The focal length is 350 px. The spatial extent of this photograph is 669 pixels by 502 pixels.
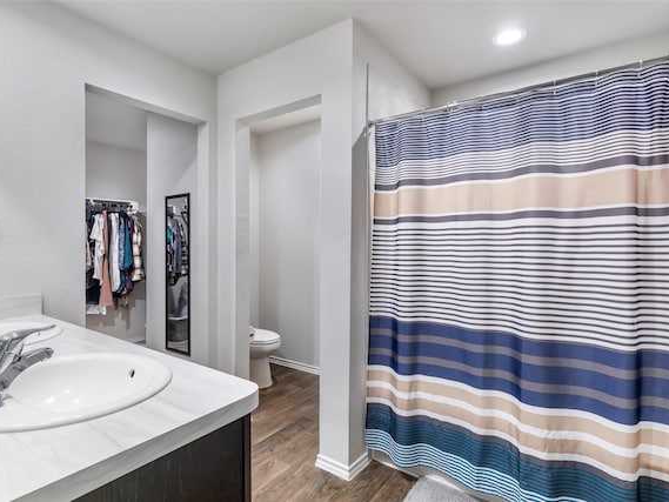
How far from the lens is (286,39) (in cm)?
204

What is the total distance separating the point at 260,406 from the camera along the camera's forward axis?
8.78ft

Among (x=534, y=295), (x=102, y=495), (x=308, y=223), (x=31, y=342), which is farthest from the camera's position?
(x=308, y=223)

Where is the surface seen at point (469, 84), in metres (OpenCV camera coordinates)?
(0.99, -1.22, 2.60)

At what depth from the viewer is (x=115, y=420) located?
75 cm

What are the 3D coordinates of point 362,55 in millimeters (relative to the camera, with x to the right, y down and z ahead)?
(151, -1053, 1913)

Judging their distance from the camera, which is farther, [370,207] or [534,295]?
[370,207]

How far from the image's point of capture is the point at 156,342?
303 cm

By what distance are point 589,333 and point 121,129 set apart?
419 centimetres

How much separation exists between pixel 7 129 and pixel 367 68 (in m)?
1.75

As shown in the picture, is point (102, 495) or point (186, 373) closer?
point (102, 495)

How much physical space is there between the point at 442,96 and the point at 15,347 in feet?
9.27

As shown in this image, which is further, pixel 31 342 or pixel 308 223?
pixel 308 223

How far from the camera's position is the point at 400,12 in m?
1.78

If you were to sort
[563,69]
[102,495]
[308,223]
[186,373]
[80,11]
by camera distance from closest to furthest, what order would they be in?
[102,495] < [186,373] < [80,11] < [563,69] < [308,223]

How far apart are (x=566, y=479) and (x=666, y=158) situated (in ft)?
4.15

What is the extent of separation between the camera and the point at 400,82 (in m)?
2.30

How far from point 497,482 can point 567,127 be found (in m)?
1.55

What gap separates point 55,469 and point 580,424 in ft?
5.46

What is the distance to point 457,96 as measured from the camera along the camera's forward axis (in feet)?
8.67

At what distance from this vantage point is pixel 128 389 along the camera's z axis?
1.03 metres

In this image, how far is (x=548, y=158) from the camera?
1.46 meters

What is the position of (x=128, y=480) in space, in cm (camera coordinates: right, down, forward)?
(-40, 44, 68)
